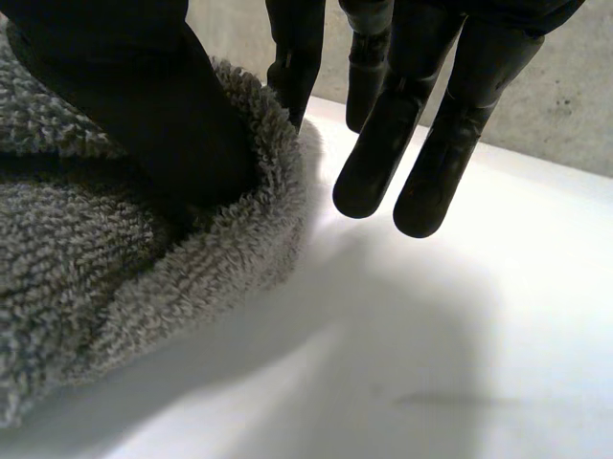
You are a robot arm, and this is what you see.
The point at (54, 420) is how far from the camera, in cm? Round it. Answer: 10
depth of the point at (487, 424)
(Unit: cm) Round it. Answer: 12
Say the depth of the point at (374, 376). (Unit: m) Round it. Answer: 0.13
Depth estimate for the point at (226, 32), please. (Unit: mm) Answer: 784
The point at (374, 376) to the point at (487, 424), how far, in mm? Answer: 37
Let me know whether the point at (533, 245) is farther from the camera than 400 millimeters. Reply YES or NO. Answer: NO.
